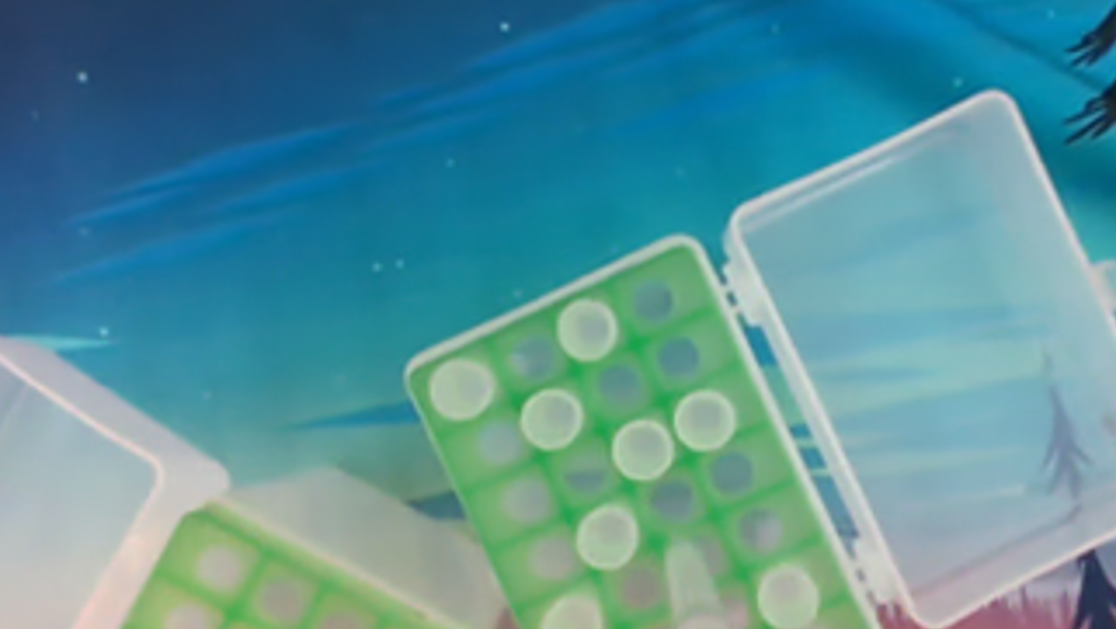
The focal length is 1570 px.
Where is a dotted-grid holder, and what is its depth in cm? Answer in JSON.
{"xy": [617, 453], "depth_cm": 40.7}
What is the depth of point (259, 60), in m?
0.550
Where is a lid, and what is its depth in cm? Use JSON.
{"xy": [909, 272], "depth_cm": 54.8}
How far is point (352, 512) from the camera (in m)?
0.547
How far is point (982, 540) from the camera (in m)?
0.547
